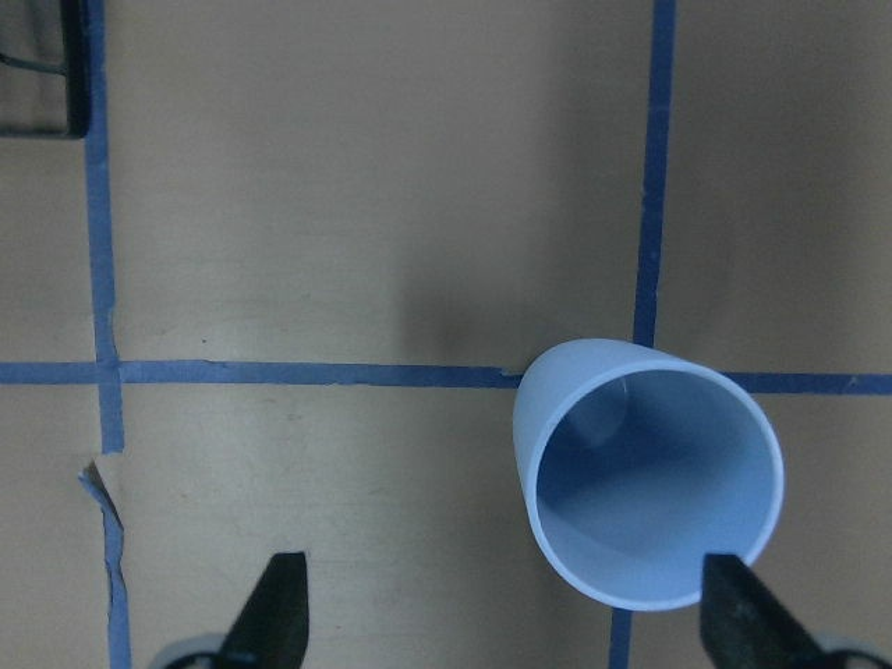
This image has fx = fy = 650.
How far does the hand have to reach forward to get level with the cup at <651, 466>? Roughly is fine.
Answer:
11 centimetres ahead.
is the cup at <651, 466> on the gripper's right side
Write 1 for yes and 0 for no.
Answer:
1
